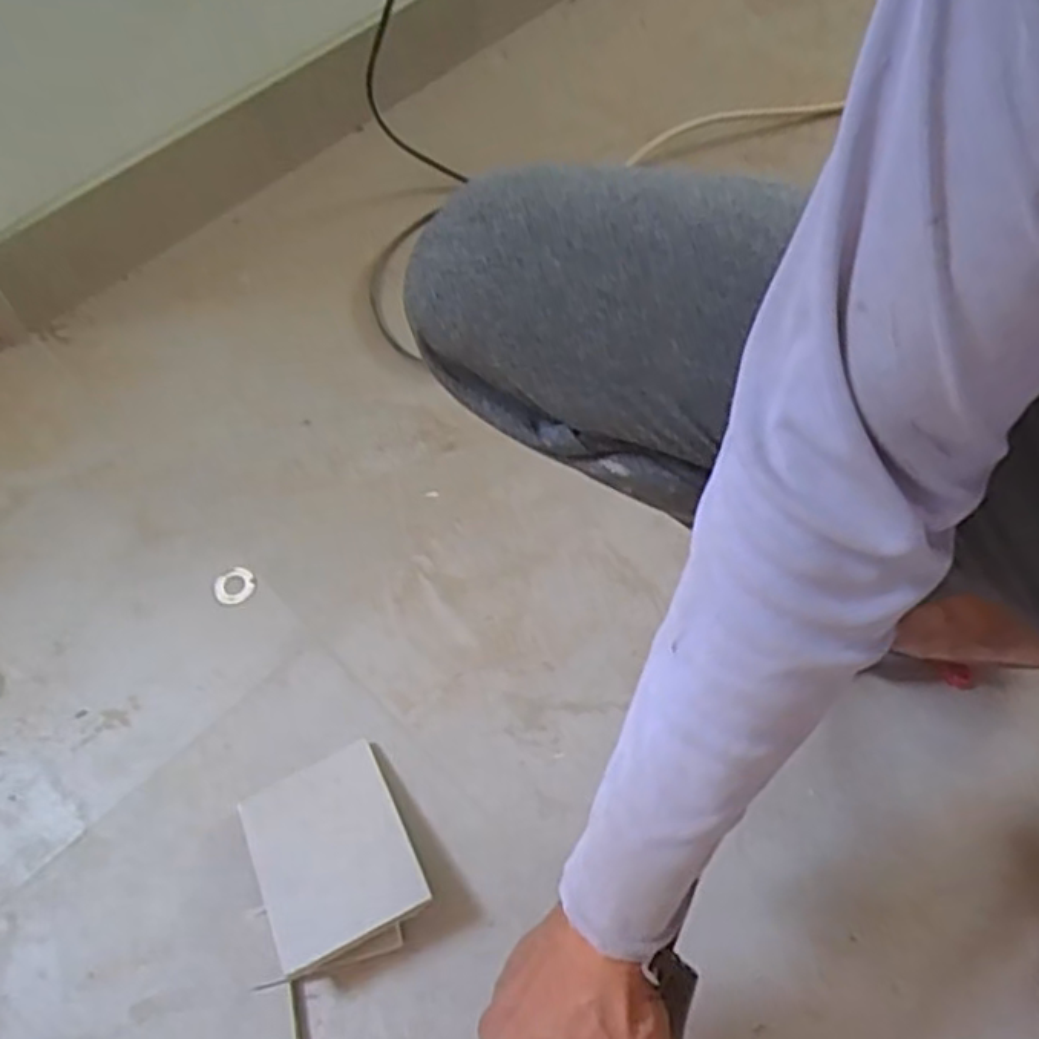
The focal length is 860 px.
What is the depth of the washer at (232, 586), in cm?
65.0
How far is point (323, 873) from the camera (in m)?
0.544
